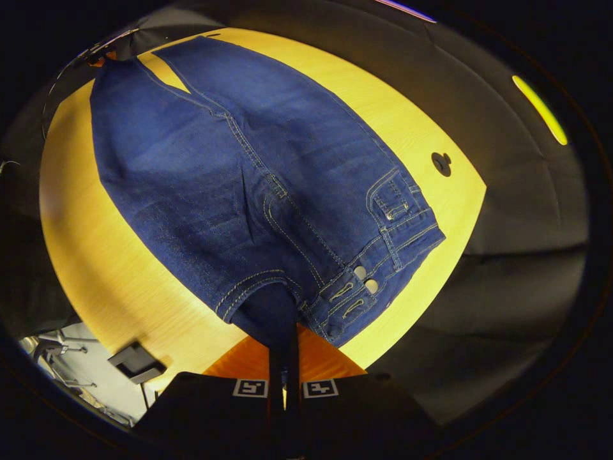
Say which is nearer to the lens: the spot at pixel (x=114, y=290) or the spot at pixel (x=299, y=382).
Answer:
The spot at pixel (x=299, y=382) is in front.
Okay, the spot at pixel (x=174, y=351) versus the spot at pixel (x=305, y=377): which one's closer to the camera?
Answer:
I'd say the spot at pixel (x=305, y=377).
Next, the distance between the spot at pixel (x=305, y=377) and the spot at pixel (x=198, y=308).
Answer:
My estimate is 14 cm.
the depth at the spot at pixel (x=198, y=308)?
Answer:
The camera is 16 cm from the spot at pixel (x=198, y=308).
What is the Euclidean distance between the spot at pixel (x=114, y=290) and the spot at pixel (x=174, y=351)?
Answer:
The distance is about 10 cm.
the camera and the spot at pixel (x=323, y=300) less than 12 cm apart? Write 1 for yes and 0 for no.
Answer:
0
